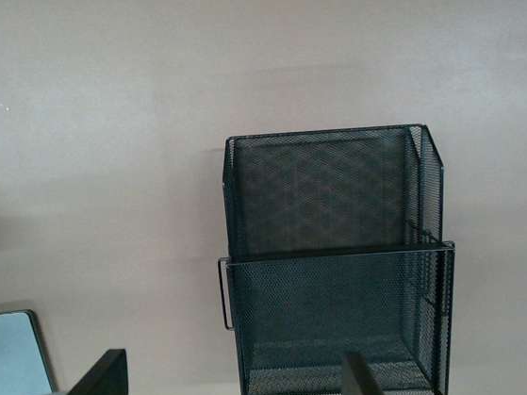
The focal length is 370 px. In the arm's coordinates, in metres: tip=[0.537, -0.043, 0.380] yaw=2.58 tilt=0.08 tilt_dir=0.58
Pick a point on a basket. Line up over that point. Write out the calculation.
Basket: pixel (371, 225)
Where the gripper would land: (261, 219)
Offset right in the image ≈ 0.163 m
Offset up in the image ≈ -0.011 m
Image right, in the arm's axes = (cos(yaw), sin(yaw)) = (cos(2.58), sin(2.58)) = (-0.846, 0.533)
Image up, in the arm's axes = (-sin(yaw), cos(yaw)) = (-0.533, -0.846)
Move = offset right · image right + offset up · image up = 0.163 · (-0.846, 0.533) + (-0.011) · (-0.533, -0.846) = (-0.132, 0.096) m
Goal = tip + move = (0.537, -0.043) + (-0.132, 0.096) = (0.405, 0.053) m
Distance to move = √((-0.132)² + 0.096²) = 0.163 m
Lined up before moving (within 0.02 m)? 0.163 ≥ 0.02, so no
